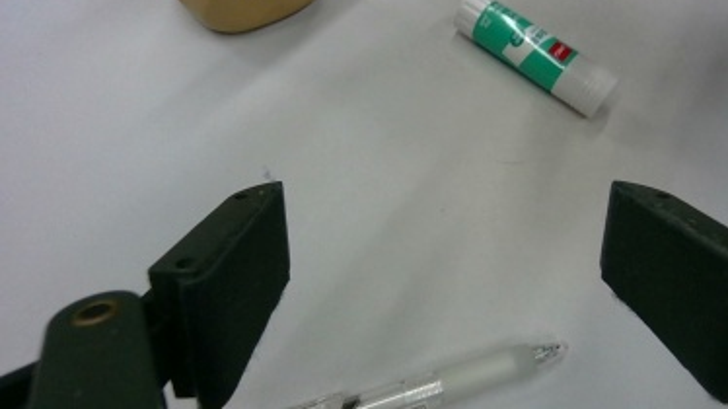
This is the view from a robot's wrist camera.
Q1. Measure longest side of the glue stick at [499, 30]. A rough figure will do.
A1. 9 centimeters.

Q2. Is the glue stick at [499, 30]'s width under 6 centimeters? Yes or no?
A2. yes

